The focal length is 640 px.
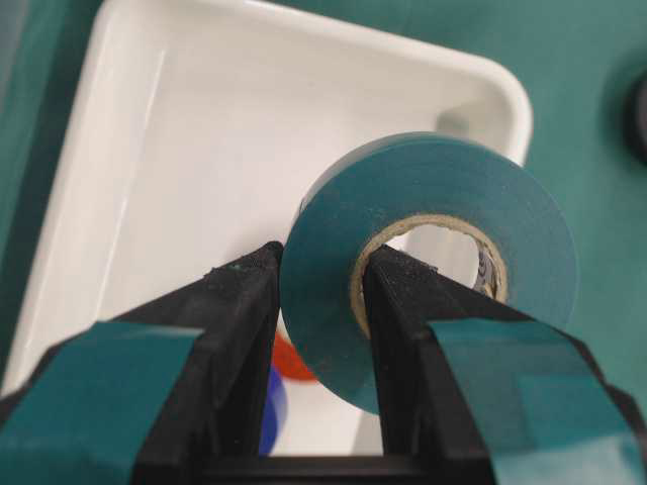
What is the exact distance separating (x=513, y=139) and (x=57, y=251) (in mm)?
232

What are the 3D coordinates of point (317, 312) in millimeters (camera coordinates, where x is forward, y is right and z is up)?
(150, 1, -17)

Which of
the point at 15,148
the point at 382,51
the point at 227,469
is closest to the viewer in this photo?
the point at 227,469

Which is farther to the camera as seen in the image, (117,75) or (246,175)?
(246,175)

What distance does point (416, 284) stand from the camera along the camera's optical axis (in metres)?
0.118

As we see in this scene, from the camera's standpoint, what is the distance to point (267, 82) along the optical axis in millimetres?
359

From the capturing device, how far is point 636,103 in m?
0.343

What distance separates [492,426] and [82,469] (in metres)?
0.045

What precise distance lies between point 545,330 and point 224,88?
294mm

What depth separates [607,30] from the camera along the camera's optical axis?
357 mm

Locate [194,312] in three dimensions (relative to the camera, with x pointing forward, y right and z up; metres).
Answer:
(0.105, -0.019, -0.012)

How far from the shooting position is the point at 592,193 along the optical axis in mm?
359

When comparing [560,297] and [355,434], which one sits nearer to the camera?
[560,297]

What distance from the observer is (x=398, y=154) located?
0.135 m

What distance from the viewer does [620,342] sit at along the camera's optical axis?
1.181 feet

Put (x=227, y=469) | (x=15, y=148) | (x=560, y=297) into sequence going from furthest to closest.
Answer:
(x=15, y=148), (x=560, y=297), (x=227, y=469)

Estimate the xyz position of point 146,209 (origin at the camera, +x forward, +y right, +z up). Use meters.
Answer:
(0.360, -0.093, 0.016)

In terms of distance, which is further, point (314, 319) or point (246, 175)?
point (246, 175)

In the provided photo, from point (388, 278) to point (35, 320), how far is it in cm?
24.6

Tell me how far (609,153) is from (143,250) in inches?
10.50

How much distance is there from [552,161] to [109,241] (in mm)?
251

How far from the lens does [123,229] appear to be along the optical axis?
1.179 ft

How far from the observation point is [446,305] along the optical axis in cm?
10.7
